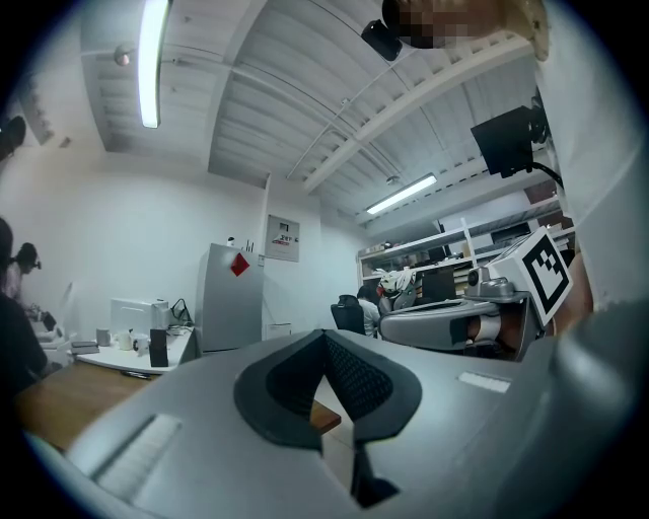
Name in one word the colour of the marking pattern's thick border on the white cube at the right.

Black

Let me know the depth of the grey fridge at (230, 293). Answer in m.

Depth: 1.10 m.

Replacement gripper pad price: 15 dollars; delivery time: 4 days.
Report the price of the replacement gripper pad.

15 dollars

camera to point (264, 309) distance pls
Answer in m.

It's roughly 1.61 m from the lens.

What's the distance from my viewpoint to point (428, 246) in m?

About 2.44 m from the camera.

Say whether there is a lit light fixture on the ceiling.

Yes, there are lit light fixtures on the ceiling.

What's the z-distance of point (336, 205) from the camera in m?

Approximately 3.09 m.

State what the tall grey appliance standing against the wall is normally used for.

It is normally used for keeping food and drinks cold.

